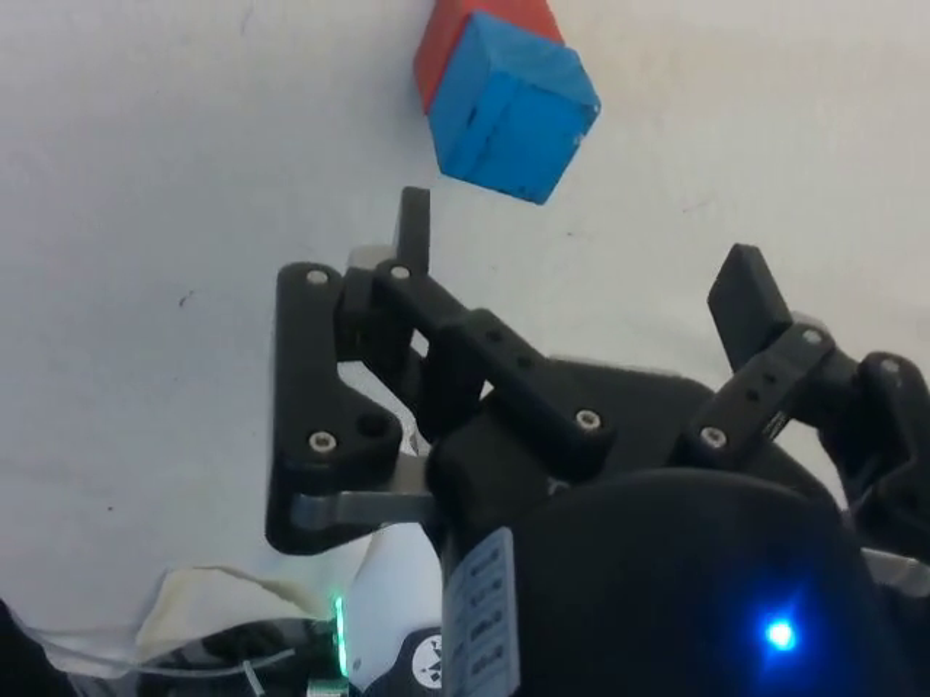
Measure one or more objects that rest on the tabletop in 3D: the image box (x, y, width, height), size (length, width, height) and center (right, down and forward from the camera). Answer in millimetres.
1. blue cube: [429, 12, 171, 191], [51, 50, 100], [14, -118, 384] mm

